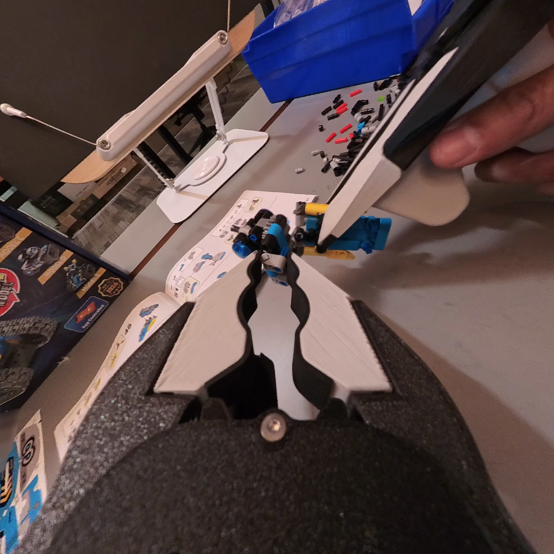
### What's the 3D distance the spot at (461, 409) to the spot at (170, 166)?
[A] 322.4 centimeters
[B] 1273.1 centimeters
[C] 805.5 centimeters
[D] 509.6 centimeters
[A] 322.4 centimeters

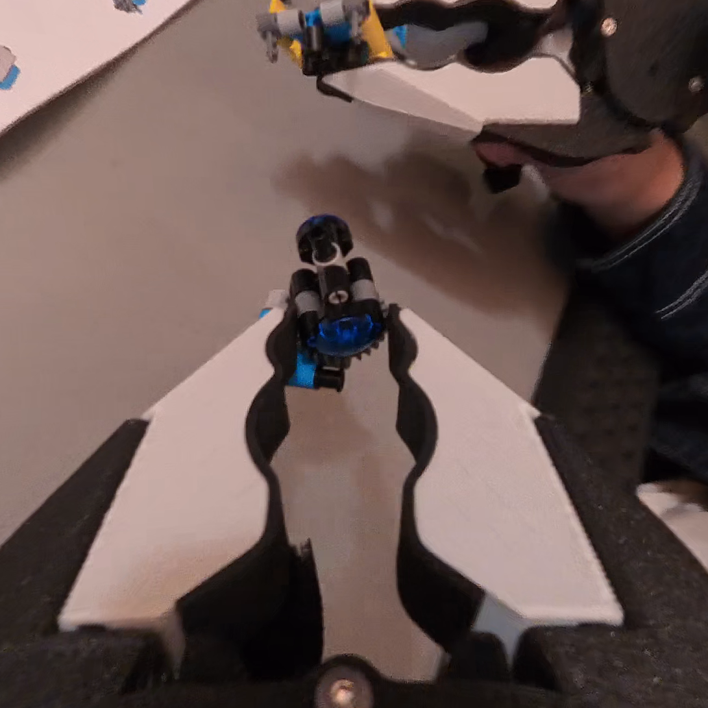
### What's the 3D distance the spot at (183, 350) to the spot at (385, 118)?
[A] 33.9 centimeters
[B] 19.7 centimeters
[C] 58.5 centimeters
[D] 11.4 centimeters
[B] 19.7 centimeters

